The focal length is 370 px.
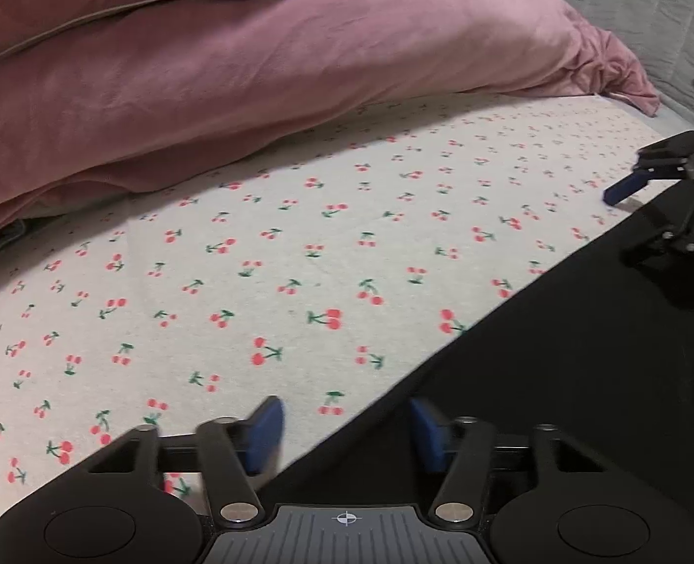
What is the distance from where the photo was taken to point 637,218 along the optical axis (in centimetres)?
26.5

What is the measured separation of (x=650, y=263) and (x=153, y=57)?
0.399 m

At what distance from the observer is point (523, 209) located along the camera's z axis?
25.6 centimetres

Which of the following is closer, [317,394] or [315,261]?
[317,394]

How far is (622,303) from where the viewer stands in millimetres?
187

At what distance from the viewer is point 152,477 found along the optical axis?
6.4 centimetres

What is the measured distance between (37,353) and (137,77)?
0.189 m

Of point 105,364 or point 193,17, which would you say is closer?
point 105,364

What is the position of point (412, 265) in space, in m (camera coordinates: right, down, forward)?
(0.038, -0.010, 0.210)

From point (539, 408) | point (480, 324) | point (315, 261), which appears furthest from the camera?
point (315, 261)

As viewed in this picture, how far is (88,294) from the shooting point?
189mm

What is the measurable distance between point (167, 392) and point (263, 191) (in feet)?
0.528

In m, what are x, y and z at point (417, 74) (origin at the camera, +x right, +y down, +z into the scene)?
(0.069, -0.209, 0.319)

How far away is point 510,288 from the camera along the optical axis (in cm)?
19.9

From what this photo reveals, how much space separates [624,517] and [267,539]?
67mm

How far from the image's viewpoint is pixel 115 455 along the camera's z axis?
7.1cm

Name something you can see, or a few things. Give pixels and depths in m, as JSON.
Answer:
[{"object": "cherry-print sheet", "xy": [299, 252], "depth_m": 0.214}, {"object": "black pants", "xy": [569, 370], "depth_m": 0.155}, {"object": "pink duvet", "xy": [274, 90], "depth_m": 0.250}]

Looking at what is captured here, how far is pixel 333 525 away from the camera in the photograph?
0.054 metres
